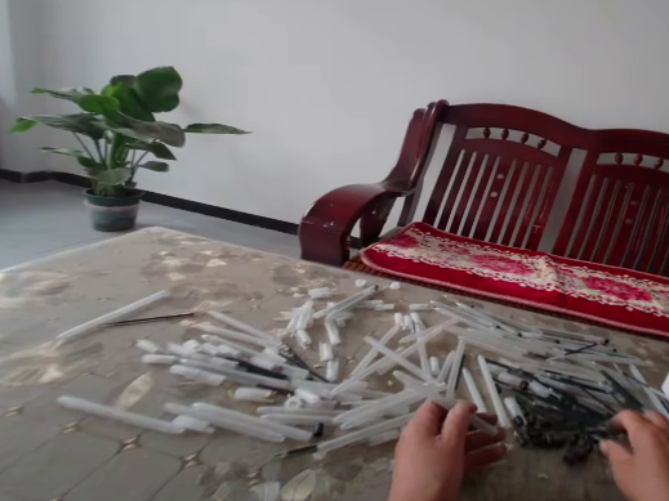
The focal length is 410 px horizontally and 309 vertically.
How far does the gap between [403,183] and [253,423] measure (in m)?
1.134

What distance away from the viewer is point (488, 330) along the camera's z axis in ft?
2.012

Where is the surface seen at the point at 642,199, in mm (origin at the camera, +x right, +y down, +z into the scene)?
(1040, -212, 1148)

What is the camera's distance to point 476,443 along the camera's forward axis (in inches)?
15.60

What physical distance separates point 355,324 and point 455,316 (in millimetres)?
151

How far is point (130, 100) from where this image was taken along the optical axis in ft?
6.126

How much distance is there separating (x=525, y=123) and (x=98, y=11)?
1863 millimetres

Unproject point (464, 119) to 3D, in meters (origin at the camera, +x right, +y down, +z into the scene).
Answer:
(0.433, -0.618, 1.327)

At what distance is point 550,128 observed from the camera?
3.994ft

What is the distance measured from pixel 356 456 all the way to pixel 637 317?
2.600 ft

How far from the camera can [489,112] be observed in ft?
4.218

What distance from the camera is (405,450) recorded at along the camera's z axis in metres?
0.376

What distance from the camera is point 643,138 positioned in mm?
1119

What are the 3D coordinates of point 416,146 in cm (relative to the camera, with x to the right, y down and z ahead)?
(28.1, -50.1, 143.7)

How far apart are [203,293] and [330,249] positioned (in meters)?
0.406

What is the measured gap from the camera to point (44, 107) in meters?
2.427

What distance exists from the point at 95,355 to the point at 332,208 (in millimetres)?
599

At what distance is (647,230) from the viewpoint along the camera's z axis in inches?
46.63
